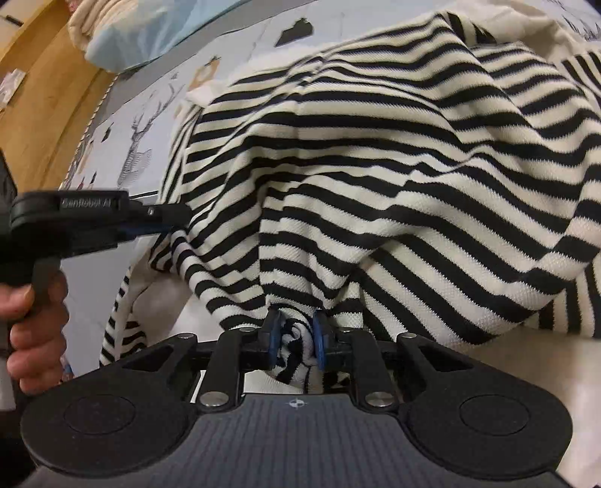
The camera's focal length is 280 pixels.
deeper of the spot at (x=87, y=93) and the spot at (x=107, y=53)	the spot at (x=87, y=93)
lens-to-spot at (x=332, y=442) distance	4cm
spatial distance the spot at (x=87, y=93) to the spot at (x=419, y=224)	131cm
